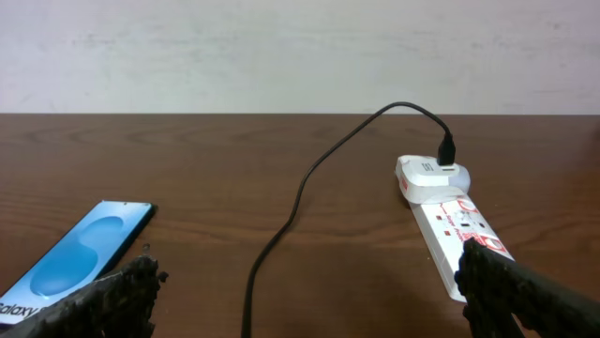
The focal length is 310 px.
Q: How far do the arm's fingertips sit from the phone? Measure in meters.
A: about 0.294m
